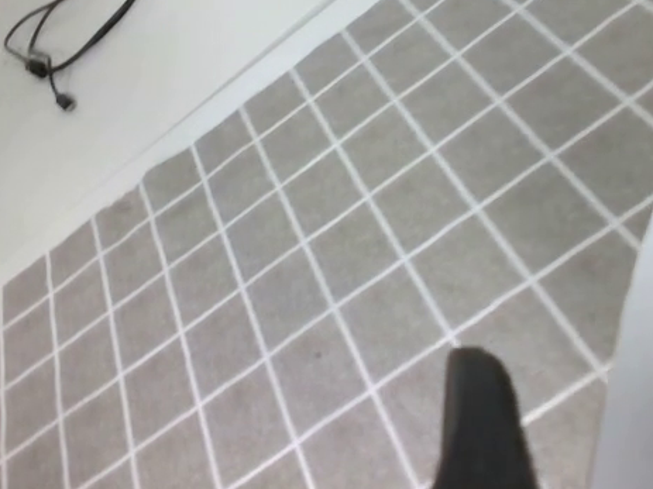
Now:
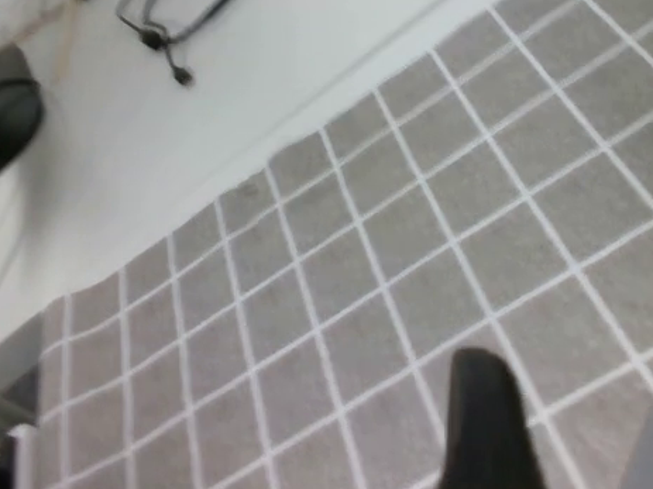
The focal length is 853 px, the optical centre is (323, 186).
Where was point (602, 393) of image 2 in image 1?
[421, 366]
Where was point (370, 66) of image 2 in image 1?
[237, 86]
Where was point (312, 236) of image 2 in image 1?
[180, 245]
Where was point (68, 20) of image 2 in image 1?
out of view
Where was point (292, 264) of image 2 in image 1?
[162, 272]
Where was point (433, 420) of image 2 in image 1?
[280, 404]
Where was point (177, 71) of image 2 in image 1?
[59, 97]
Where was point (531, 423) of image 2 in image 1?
[362, 397]
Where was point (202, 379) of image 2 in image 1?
[73, 387]
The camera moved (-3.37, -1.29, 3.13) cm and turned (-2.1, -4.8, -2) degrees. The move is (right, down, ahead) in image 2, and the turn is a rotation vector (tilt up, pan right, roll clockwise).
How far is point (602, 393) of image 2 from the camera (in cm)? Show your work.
Match in image 1: (421, 366)
Lens distortion: small
Corrected for the turn = (421, 366) rotated by (2.1, 4.8, 2) degrees = (487, 340)
Shift in x = 487 - 602 = -115 px
Pixels from centre = 487 - 323 = 164 px
Depth = (focal length × move right - pixels from centre × move ahead) / shift = (853 × (-3.37) - 164 × 3.13) / (-115) = (-2874.61 - 513.32) / (-115) = -3387.93 / (-115) = 29.5 cm
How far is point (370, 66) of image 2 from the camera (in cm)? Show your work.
Match in image 1: (237, 86)
Lens distortion: small
Corrected for the turn = (237, 86) rotated by (2.1, 4.8, 2) degrees = (313, 53)
Shift in x = 313 - 370 = -57 px
Pixels from centre = 313 - 323 = -10 px
Depth = (focal length × move right - pixels from centre × move ahead) / shift = (853 × (-3.37) - (-10) × 3.13) / (-57) = (-2874.61 - (-31.3)) / (-57) = -2843.31 / (-57) = 49.9 cm
